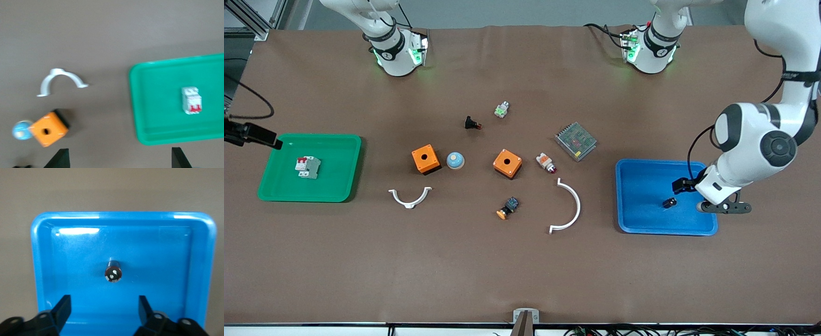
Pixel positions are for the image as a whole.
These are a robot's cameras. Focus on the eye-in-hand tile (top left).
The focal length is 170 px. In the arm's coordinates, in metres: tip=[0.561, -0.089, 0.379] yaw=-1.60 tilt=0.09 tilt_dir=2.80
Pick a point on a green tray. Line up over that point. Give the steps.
Green tray: pixel (140, 109)
Going straight down, the gripper lands at: (130, 83)
Gap right in the image ≈ 0.029 m
Gap up in the image ≈ -0.085 m
Image right, in the arm's axes = (cos(yaw), sin(yaw)) = (cos(-1.60), sin(-1.60)) = (-0.029, -1.000)
Image up, in the arm's axes = (-sin(yaw), cos(yaw)) = (1.000, -0.029)
Move = gap right · image right + gap up · image up = 0.029 · (-0.029, -1.000) + (-0.085) · (1.000, -0.029) = (-0.086, -0.027) m
Goal = tip + move = (0.561, -0.089) + (-0.086, -0.027) = (0.475, -0.116) m
Length of the move = √((-0.086)² + (-0.027)²) = 0.090 m
Lined up to begin with (within 0.02 m)? 0.090 ≥ 0.02, so no
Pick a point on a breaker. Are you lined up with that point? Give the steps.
Breaker: pixel (192, 100)
Going straight down, the gripper lands at: (130, 83)
Gap right in the image ≈ 0.171 m
Gap up in the image ≈ -0.042 m
Image right, in the arm's axes = (cos(yaw), sin(yaw)) = (cos(-1.60), sin(-1.60)) = (-0.029, -1.000)
Image up, in the arm's axes = (-sin(yaw), cos(yaw)) = (1.000, -0.029)
Move = gap right · image right + gap up · image up = 0.171 · (-0.029, -1.000) + (-0.042) · (1.000, -0.029) = (-0.047, -0.170) m
Goal = tip + move = (0.561, -0.089) + (-0.047, -0.170) = (0.514, -0.259) m
Length of the move = √((-0.047)² + (-0.170)²) = 0.176 m
Lined up (within 0.02 m)? 0.176 ≥ 0.02, so no
